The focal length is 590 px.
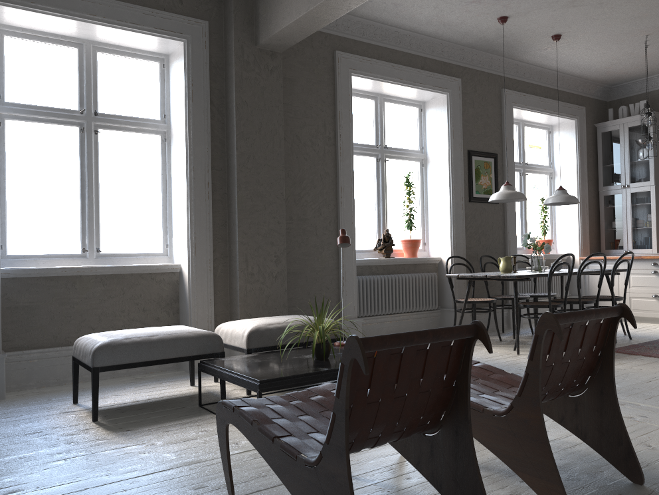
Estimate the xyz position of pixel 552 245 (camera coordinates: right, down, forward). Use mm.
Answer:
(3220, -34, 8371)

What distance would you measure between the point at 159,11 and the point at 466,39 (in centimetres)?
333

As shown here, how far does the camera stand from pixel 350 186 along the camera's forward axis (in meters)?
5.89

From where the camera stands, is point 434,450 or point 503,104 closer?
point 434,450

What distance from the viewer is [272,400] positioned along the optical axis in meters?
2.36

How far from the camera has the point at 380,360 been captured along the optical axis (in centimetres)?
171

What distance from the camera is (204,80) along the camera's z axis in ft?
16.6

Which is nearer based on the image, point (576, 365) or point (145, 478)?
point (576, 365)

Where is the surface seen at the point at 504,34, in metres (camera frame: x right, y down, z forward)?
(1.90, -2.31, 6.31)

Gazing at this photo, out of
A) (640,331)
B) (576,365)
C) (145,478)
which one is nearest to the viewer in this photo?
(576,365)

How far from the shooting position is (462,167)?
678 cm

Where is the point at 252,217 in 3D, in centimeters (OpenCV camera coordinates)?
(-66, -25, 509)

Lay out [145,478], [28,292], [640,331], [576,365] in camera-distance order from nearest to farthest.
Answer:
[576,365]
[145,478]
[28,292]
[640,331]

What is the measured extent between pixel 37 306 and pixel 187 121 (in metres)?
1.86

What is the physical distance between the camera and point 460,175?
675cm

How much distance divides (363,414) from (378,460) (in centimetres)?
105

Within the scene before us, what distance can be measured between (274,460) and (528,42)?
600cm

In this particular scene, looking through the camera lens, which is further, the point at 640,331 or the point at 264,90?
the point at 640,331

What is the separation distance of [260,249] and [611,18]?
14.0 feet

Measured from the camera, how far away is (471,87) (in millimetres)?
6948

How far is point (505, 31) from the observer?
20.4 feet

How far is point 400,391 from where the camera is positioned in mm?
1804

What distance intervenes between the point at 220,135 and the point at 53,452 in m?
2.99
